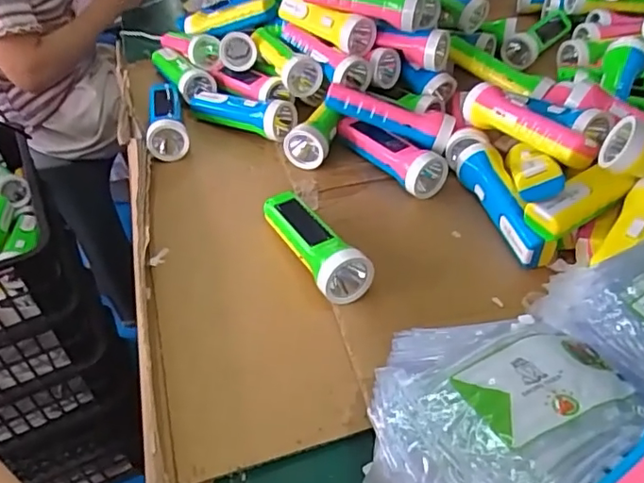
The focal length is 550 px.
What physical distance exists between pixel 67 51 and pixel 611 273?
1.294m

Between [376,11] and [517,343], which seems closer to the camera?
[517,343]

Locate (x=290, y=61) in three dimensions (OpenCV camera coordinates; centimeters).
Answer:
(-4.4, -25.1, 77.3)

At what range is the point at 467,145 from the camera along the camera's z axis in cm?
66.4

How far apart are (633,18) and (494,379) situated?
28.66 inches

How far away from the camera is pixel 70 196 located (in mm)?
1485

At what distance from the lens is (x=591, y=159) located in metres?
0.555

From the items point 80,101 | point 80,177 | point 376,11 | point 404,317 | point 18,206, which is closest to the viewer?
point 404,317

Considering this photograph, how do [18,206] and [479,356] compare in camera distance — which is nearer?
[479,356]

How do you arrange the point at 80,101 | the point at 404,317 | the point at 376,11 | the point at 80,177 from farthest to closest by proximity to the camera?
the point at 80,177
the point at 80,101
the point at 376,11
the point at 404,317

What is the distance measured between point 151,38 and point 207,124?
33.5cm

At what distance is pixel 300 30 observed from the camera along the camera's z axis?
831mm

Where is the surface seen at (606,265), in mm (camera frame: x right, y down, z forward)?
(228, 19, 445)

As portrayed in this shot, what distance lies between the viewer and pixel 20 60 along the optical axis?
3.331 feet

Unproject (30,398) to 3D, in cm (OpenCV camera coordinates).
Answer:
(-49.3, 26.6, 93.9)

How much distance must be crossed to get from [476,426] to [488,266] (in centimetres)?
22.8

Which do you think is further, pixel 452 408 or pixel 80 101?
pixel 80 101

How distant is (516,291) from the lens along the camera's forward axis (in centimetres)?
55.1

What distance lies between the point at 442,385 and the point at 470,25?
0.650 m

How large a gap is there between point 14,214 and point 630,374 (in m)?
0.943

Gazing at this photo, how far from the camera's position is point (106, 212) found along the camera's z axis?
5.000ft

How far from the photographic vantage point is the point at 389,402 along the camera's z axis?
419 mm

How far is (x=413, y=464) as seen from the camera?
387 millimetres
